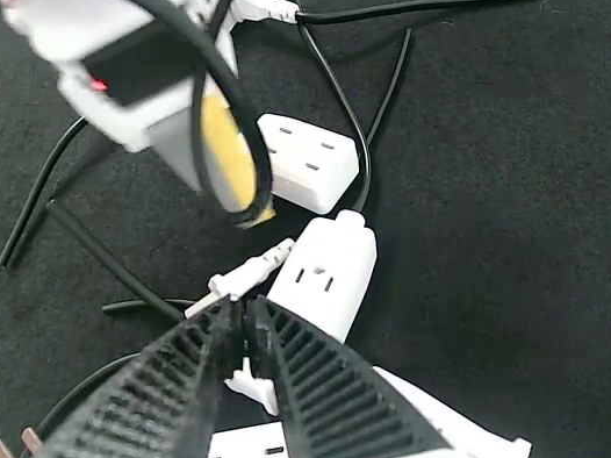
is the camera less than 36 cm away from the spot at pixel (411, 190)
Yes
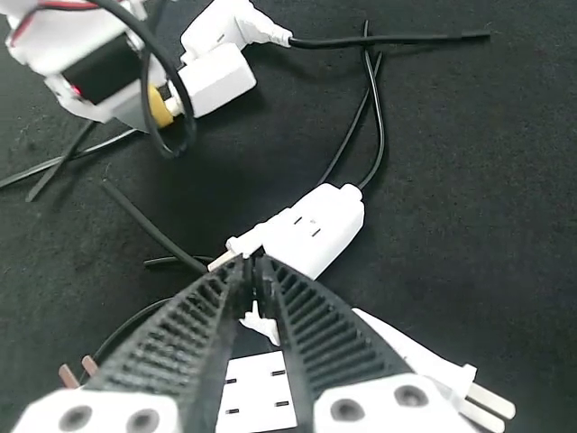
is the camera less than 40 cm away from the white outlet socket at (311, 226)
Yes
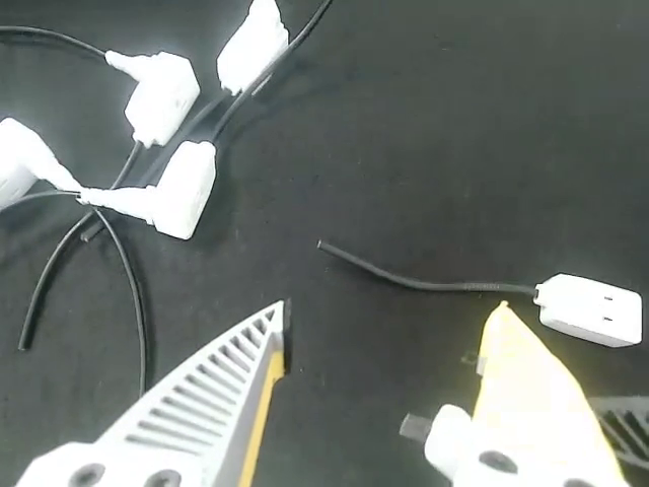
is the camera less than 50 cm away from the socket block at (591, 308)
Yes
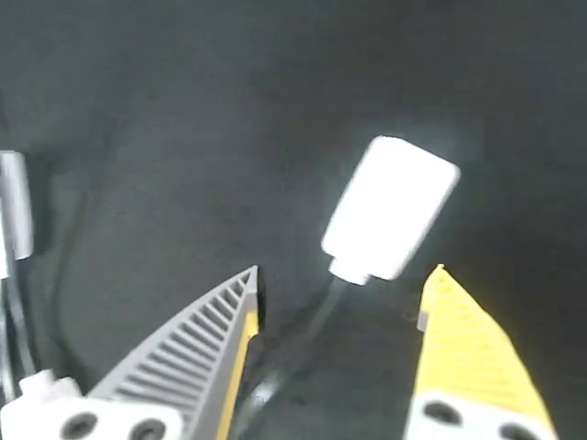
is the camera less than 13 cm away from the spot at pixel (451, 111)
No
